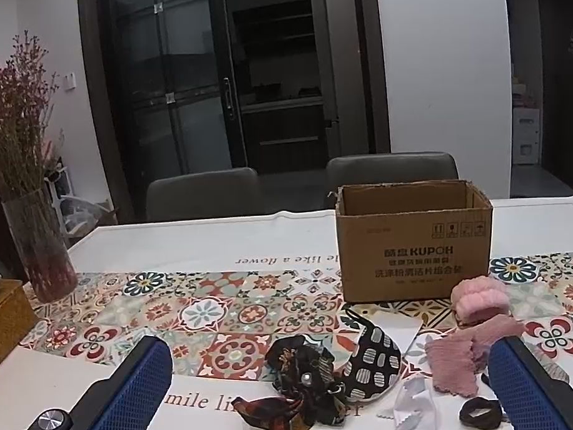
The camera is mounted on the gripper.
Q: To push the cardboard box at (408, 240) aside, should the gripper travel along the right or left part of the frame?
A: right
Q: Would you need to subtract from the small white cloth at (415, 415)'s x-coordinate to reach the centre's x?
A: yes
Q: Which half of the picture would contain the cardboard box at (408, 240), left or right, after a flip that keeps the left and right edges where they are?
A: right
